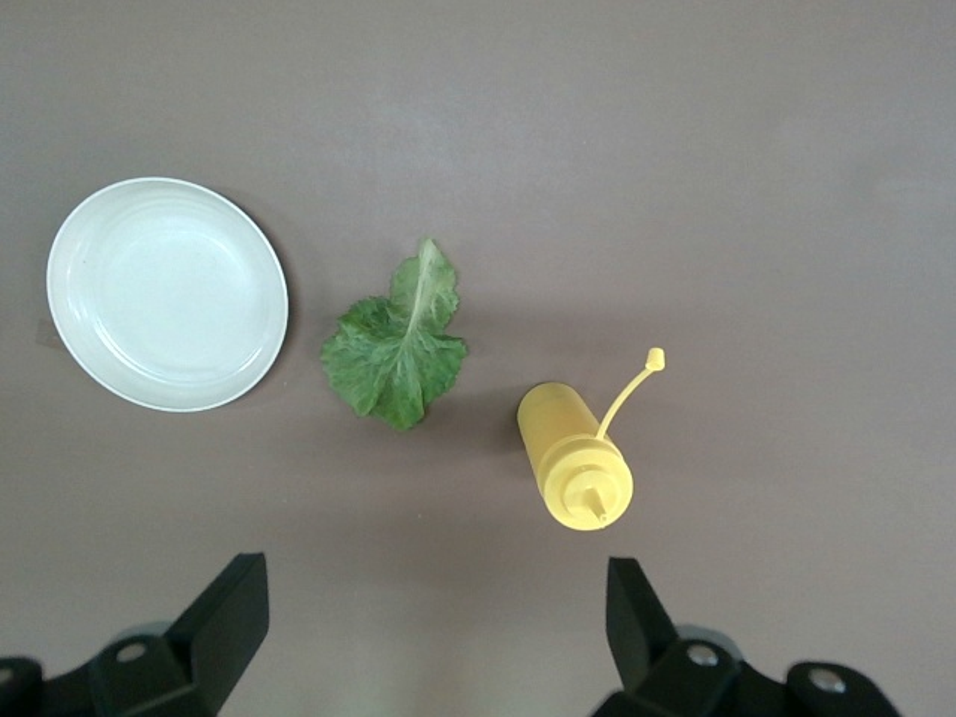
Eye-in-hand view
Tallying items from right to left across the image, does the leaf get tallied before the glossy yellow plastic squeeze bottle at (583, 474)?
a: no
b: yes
a
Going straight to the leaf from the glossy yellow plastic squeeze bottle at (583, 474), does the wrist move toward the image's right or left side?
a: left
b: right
a
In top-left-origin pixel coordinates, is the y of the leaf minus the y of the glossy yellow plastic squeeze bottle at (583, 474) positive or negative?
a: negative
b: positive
a
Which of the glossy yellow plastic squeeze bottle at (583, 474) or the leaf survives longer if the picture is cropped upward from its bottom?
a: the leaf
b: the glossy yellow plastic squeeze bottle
a
